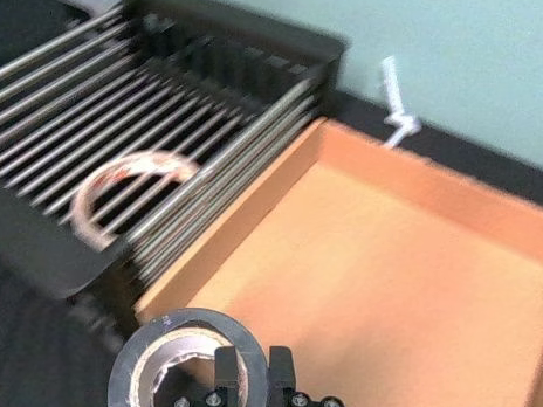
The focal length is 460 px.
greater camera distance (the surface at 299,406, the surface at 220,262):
the surface at 220,262
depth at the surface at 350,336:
27.5 centimeters
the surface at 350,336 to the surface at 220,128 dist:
21.1 centimeters
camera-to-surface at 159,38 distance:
42.5 centimeters
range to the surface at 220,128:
40.0 centimeters
